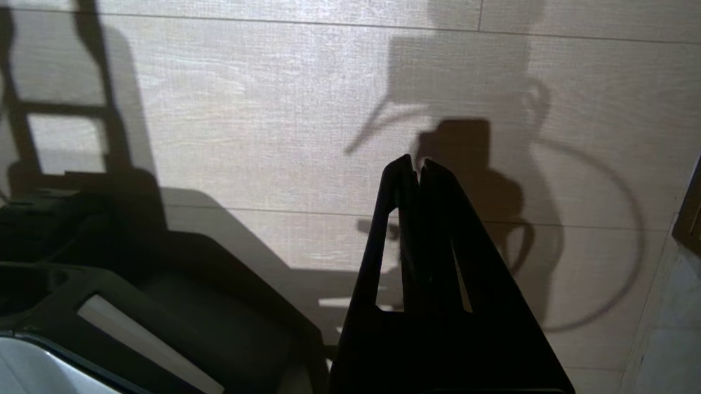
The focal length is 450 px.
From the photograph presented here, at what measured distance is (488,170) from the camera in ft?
1.516

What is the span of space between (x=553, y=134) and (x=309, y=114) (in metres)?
0.247

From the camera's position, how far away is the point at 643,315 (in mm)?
517

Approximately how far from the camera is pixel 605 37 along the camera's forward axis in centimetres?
40.4

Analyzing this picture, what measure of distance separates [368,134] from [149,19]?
0.232m

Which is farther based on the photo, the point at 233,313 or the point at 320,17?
the point at 233,313

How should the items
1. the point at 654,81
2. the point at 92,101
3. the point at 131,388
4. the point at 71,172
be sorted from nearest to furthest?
the point at 131,388, the point at 654,81, the point at 92,101, the point at 71,172

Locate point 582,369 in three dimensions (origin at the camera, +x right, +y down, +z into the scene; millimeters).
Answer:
(290, 216, 551)

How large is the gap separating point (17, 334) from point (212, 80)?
10.58 inches

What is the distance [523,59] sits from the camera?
0.418 meters

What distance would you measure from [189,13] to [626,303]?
564 mm

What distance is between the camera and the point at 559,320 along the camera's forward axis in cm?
52.6

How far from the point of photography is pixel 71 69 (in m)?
0.461

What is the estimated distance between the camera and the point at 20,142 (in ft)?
1.626

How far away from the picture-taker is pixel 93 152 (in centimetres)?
49.4

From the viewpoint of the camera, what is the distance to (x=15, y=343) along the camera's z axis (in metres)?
0.277

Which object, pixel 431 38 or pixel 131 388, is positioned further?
pixel 431 38

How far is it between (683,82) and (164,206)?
0.547 m

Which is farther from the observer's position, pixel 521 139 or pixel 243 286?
pixel 243 286

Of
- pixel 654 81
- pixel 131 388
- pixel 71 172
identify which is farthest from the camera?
pixel 71 172

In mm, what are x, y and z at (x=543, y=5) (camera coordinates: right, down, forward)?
(176, -175, 398)

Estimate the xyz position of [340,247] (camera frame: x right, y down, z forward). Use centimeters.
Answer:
(-1.0, 5.6, 51.5)

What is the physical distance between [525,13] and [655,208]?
254mm
